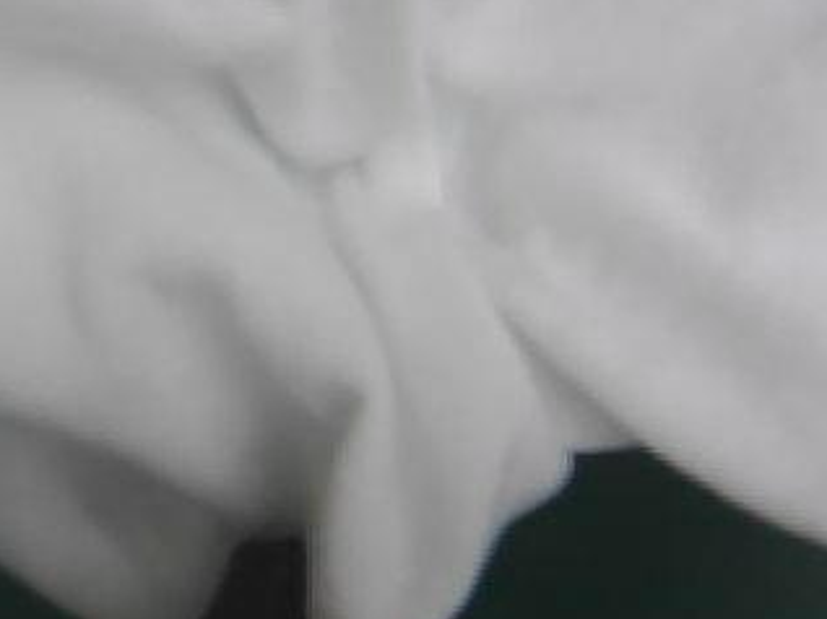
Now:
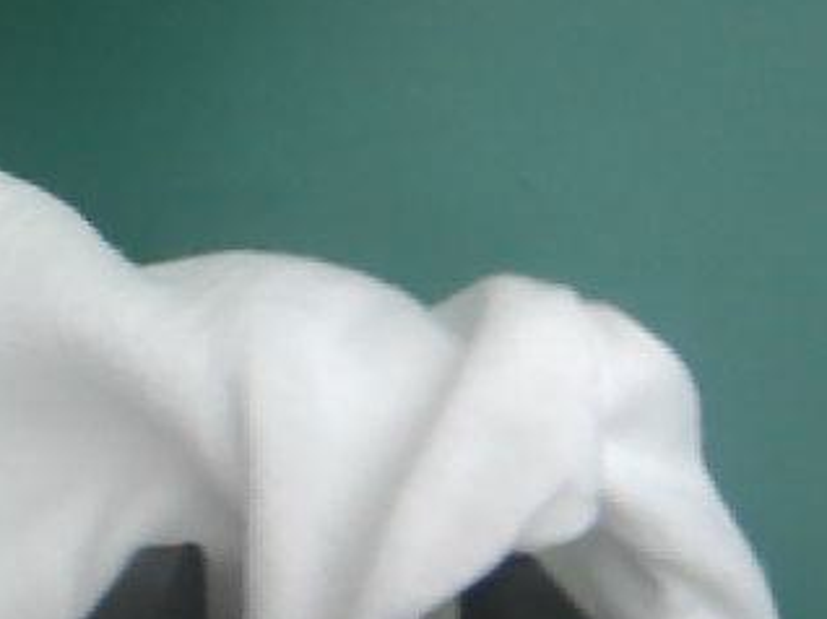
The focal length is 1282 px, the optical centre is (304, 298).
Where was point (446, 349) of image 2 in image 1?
moved
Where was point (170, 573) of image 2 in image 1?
on the gripper
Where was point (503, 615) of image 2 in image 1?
on the gripper
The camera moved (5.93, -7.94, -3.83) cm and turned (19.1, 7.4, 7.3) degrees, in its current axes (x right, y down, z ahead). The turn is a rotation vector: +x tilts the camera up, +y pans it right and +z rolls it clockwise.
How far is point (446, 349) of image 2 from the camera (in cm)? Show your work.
In image 1: it moved, so can't triangulate
Depth by eye ≈ 11.4 cm
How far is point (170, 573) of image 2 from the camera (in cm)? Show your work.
In image 1: it moves with the camera, so can't triangulate
Depth by eye ≈ 11.0 cm
